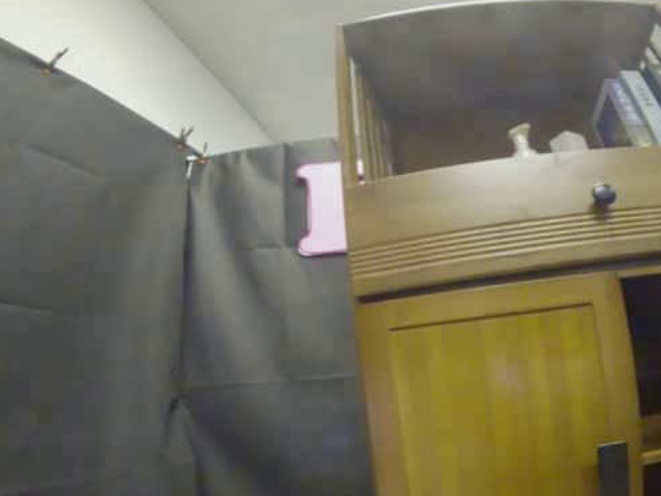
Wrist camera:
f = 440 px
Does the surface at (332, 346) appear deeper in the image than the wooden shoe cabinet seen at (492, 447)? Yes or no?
Yes.
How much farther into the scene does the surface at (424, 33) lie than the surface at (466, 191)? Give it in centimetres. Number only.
22.4
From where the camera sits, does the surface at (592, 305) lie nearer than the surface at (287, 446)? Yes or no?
Yes.
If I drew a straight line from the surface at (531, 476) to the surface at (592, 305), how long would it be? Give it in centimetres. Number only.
19.4
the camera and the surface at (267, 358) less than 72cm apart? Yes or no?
No.
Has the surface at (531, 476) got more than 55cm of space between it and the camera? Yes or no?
No.
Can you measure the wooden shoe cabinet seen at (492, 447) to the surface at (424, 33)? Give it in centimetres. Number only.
72.5
